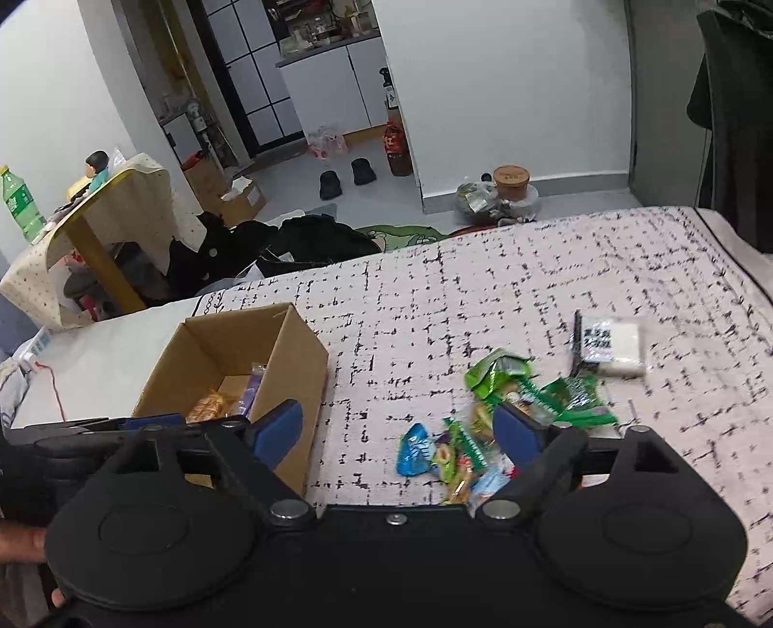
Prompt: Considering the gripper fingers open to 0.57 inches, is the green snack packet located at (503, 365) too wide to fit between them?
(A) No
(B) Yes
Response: B

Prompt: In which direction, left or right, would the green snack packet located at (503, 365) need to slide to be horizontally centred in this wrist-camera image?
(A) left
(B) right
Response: A

